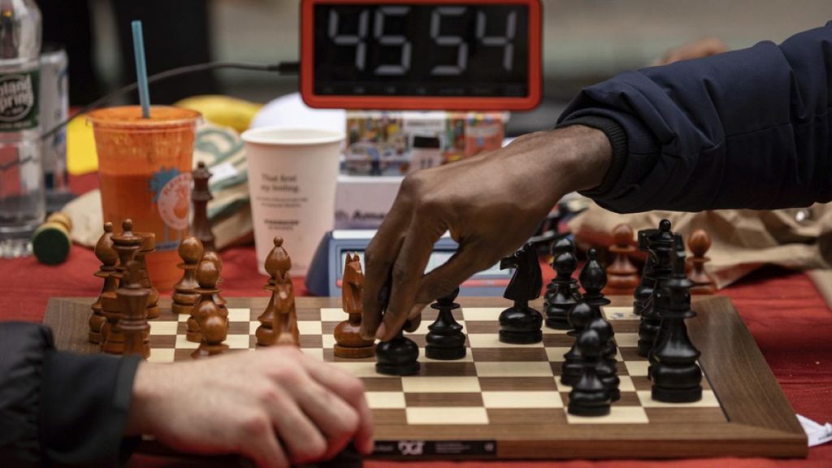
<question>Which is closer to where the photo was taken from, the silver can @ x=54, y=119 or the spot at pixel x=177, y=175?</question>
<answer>The spot at pixel x=177, y=175 sits closer.</answer>
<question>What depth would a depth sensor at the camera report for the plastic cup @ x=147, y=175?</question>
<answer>The camera is 143 cm from the plastic cup @ x=147, y=175.</answer>
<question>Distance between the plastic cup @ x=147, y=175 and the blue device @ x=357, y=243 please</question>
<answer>It's about 18 cm.</answer>
